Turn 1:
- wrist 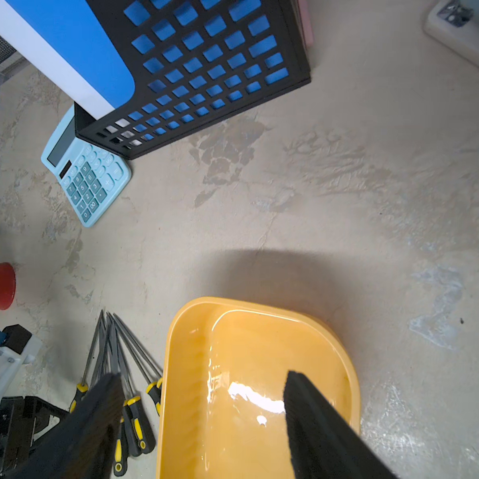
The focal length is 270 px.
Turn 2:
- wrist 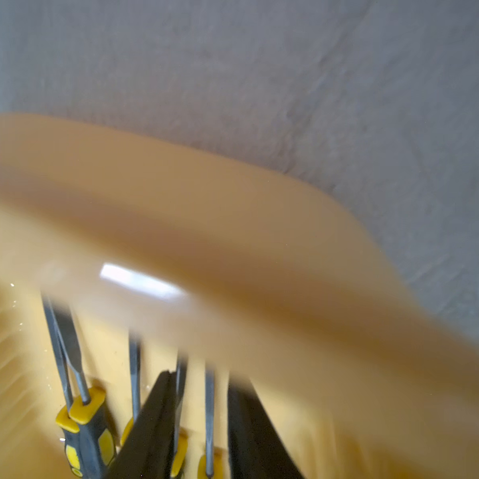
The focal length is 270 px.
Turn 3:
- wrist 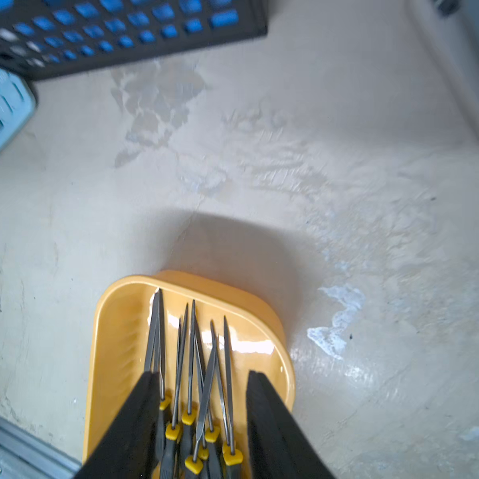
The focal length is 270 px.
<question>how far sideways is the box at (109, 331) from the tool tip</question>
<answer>8.6 cm left</answer>
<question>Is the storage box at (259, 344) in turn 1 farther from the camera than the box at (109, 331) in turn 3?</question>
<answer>yes</answer>
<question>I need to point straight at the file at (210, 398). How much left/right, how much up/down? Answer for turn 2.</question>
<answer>0.3 cm right; 2.3 cm down</answer>
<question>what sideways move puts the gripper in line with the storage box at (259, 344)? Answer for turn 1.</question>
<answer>5.8 cm right</answer>
